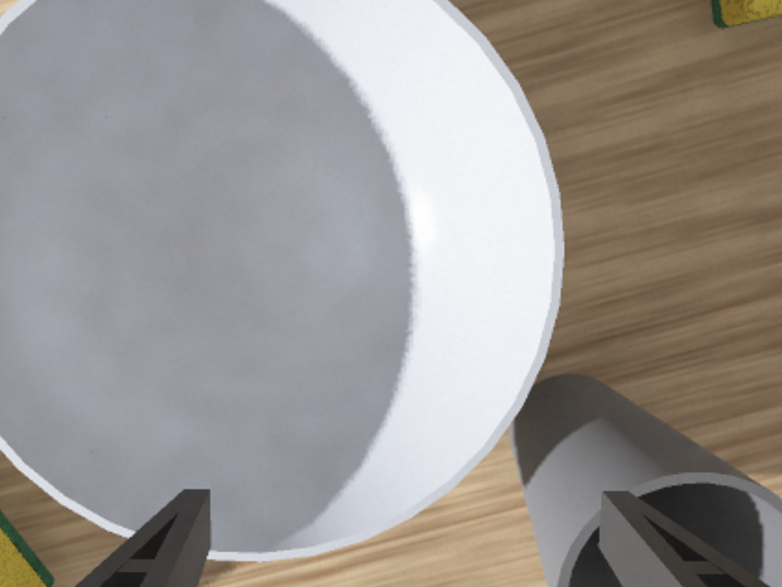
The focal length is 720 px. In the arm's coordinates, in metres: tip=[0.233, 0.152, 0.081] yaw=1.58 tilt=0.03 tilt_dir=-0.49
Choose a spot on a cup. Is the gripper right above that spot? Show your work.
Cup: pixel (639, 456)
Where the gripper would land: (378, 299)
Offset right in the picture ≈ 0.072 m
Offset up in the picture ≈ -0.026 m
Picture right, in the arm's axes = (cos(yaw), sin(yaw)) = (cos(1.58), sin(1.58)) = (-0.009, 1.000)
Picture up, in the arm's axes = (-sin(yaw), cos(yaw)) = (-1.000, -0.009)
Move = offset right · picture right + offset up · picture up = 0.072 · (-0.009, 1.000) + (-0.026) · (-1.000, -0.009) = (0.025, 0.072) m
Goal = tip + move = (0.233, 0.152) + (0.025, 0.072) = (0.258, 0.224) m
Distance to move = √(0.025² + 0.072²) = 0.076 m
Lined up (within 0.02 m)? 0.076 ≥ 0.02, so no
